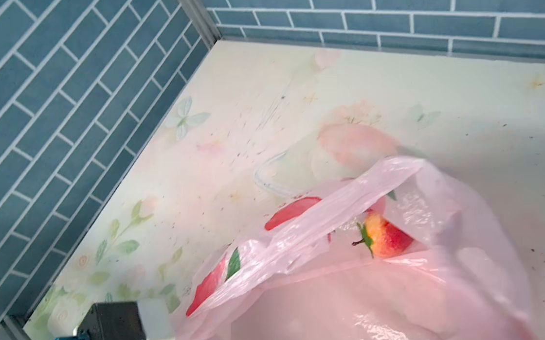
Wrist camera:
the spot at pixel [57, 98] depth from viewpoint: 0.64 meters
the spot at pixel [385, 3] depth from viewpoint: 0.57 meters
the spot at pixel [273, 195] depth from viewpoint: 0.53 meters
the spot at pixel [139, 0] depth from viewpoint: 0.72 meters
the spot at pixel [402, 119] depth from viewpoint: 0.51 meters
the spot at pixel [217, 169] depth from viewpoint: 0.62 meters
